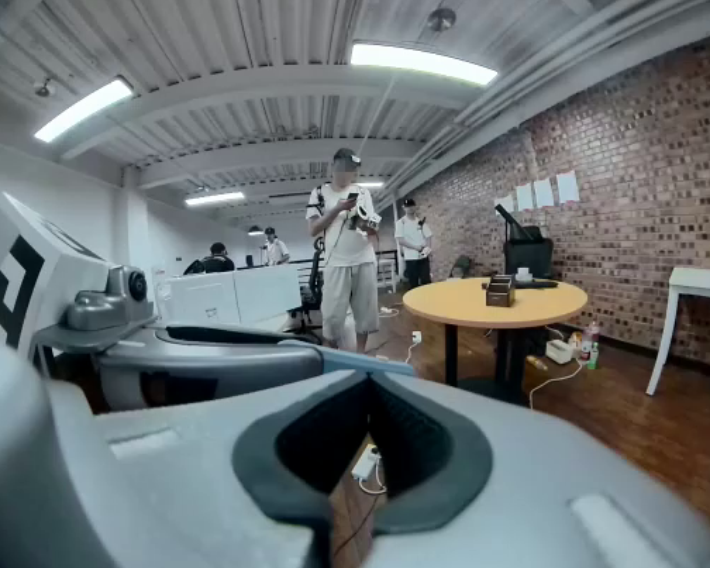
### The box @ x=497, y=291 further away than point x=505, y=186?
Nope.

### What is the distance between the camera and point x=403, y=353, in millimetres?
2149 millimetres.

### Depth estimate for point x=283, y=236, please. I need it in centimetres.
538.2 centimetres.

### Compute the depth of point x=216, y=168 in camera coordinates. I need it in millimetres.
2855 millimetres.

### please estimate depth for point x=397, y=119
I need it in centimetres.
261.6 centimetres.

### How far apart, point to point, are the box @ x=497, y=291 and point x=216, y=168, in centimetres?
401.9 centimetres.

